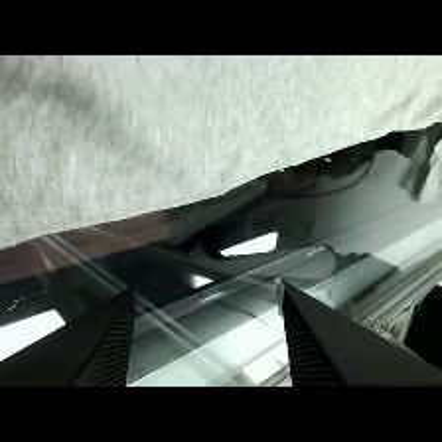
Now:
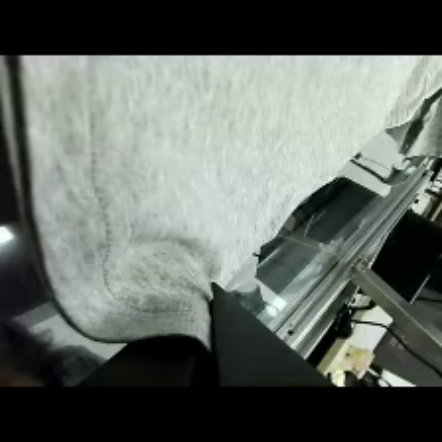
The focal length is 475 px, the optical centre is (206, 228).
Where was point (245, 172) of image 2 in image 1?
[165, 83]
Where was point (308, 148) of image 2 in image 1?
[251, 103]
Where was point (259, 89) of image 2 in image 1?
out of view
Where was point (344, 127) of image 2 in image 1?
[297, 103]
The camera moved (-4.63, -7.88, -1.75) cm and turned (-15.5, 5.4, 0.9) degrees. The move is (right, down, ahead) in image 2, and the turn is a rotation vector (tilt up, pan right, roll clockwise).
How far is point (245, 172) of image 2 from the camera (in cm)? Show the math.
In image 1: (165, 83)
Lens distortion: small
With the camera's turn undone = (165, 83) rotated by (15.5, -5.4, -0.9) degrees = (107, -77)
Shift in y = -77 − 172 = -249 px
Pixels from centre = -77 − 228 = -305 px
Depth = (focal length × move down − pixels from centre × move ahead) ÷ shift = (475 × (-7.88) − (-305) × (-1.75)) ÷ (-249) = (-3743 − 533.75) ÷ (-249) = -4276.75 ÷ (-249) = 17.2 cm
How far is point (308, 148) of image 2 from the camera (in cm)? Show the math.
In image 1: (251, 103)
Lens distortion: small
With the camera's turn undone = (251, 103) rotated by (15.5, -5.4, -0.9) degrees = (205, -48)
Shift in y = -48 − 148 = -196 px
Pixels from centre = -48 − 228 = -276 px
Depth = (focal length × move down − pixels from centre × move ahead) ÷ shift = (475 × (-7.88) − (-276) × (-1.75)) ÷ (-196) = (-3743 − 483) ÷ (-196) = -4226 ÷ (-196) = 21.6 cm
